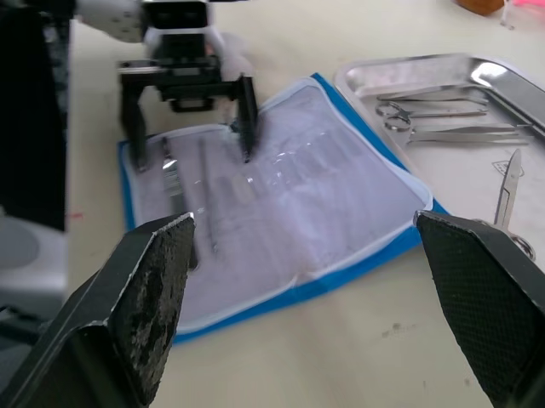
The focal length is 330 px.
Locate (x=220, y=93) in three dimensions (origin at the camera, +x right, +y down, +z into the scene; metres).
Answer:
(-0.044, -0.092, 0.285)

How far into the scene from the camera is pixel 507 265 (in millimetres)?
63

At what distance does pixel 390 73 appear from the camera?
1.127 feet

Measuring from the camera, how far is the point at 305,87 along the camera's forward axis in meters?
0.287

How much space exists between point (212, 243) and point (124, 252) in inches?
5.56

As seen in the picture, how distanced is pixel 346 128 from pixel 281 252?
127 mm

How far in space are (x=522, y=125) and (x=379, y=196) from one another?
0.705 feet

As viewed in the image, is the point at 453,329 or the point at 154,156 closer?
the point at 453,329

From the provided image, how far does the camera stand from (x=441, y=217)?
91 mm

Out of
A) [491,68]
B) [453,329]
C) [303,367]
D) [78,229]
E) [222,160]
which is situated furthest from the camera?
[491,68]

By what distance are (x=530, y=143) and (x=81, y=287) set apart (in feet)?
1.299

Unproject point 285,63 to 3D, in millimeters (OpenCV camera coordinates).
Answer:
(14, -152, 365)

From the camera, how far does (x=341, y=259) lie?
8.08 inches

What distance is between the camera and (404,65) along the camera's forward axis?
13.62 inches

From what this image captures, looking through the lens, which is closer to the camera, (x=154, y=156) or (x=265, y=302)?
(x=265, y=302)

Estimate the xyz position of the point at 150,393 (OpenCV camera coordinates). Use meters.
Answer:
(-0.024, 0.038, 0.066)

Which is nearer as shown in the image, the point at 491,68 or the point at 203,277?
the point at 203,277

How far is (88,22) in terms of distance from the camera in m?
0.304

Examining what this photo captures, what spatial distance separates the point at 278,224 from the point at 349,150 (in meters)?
0.091

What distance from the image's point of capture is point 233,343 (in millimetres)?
172

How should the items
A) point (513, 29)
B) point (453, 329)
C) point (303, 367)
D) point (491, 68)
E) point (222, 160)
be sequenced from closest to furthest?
1. point (453, 329)
2. point (303, 367)
3. point (222, 160)
4. point (491, 68)
5. point (513, 29)

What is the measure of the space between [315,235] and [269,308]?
5.8 cm

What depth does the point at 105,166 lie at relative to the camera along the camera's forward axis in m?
0.248
